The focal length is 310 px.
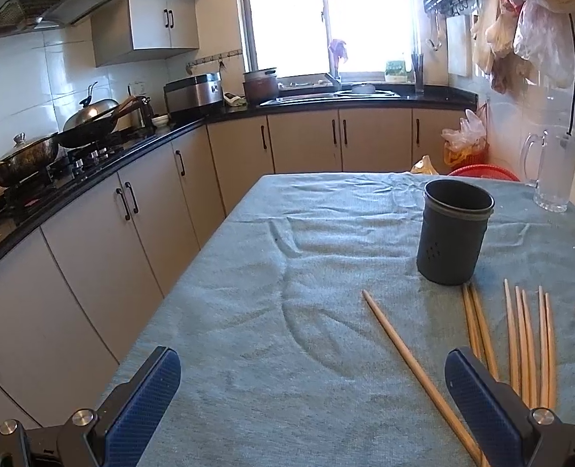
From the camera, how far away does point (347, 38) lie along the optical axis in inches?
69.63

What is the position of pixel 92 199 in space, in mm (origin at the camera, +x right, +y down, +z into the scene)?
(-648, -124, 891)

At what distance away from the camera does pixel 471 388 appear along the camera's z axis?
0.08 m

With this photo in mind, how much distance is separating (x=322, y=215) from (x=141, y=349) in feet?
1.12

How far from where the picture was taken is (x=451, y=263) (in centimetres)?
30.8

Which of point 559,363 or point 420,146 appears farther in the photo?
point 420,146

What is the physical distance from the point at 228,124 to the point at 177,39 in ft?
2.53

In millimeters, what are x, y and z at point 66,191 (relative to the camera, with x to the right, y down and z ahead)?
(-684, -144, 783)

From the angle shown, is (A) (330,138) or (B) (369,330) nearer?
(B) (369,330)

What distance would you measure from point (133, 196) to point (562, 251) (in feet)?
4.18

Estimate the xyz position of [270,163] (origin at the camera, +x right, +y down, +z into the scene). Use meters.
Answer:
(-0.094, -0.382, 1.678)

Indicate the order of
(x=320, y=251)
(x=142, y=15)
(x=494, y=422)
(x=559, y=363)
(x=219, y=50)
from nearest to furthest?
(x=494, y=422)
(x=559, y=363)
(x=320, y=251)
(x=142, y=15)
(x=219, y=50)

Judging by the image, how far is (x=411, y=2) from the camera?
4.833ft

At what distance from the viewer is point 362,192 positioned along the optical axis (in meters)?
0.57

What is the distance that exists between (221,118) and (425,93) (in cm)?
118.7

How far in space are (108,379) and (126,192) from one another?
2.221 feet

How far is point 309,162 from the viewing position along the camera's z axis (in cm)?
162.9

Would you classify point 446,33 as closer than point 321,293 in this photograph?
No

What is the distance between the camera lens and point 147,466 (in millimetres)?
176

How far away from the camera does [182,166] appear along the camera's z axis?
143.2 cm

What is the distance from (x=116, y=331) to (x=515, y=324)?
1.15m

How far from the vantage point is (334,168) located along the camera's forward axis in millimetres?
1618

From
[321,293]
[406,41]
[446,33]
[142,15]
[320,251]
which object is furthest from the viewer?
[406,41]
